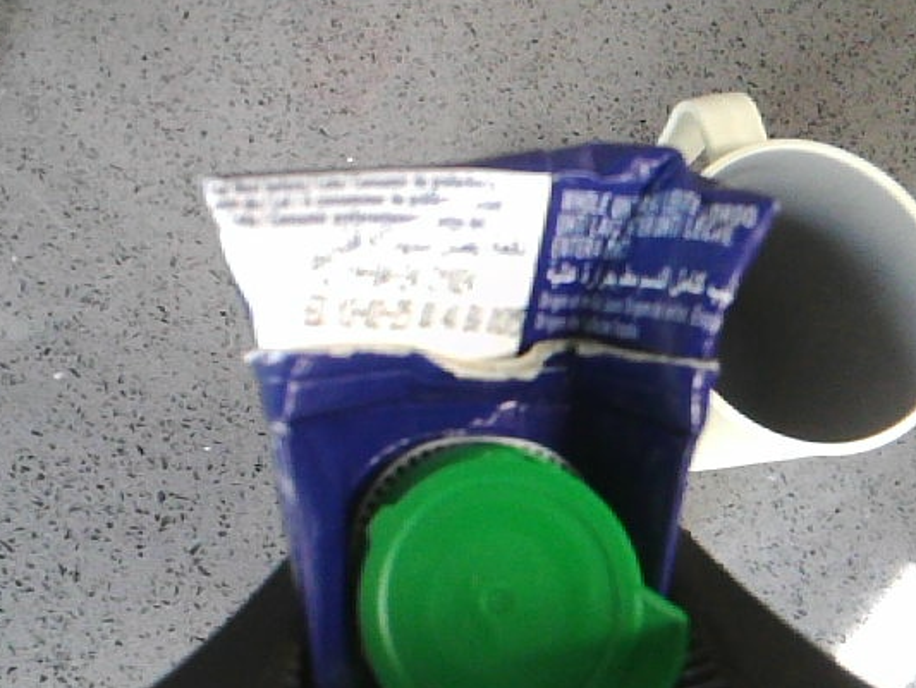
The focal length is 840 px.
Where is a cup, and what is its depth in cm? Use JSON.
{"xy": [841, 337], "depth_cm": 25.6}
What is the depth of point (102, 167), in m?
0.297
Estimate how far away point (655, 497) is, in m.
0.092
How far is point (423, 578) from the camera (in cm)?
8.1
